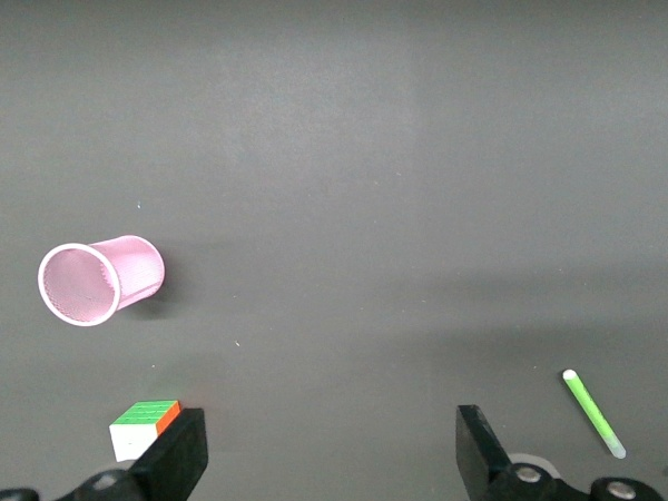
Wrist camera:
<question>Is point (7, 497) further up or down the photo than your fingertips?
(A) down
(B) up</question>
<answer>(A) down</answer>
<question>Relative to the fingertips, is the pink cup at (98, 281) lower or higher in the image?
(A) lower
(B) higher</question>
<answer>(B) higher</answer>
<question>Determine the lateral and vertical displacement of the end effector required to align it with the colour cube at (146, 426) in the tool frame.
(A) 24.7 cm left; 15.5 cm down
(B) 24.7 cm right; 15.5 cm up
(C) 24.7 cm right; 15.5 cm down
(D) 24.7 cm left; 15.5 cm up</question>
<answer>(A) 24.7 cm left; 15.5 cm down</answer>
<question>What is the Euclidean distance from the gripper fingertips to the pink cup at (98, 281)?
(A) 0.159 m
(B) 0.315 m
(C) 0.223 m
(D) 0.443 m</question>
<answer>(D) 0.443 m</answer>
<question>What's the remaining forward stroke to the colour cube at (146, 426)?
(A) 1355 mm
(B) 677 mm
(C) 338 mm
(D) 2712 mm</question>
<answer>(C) 338 mm</answer>
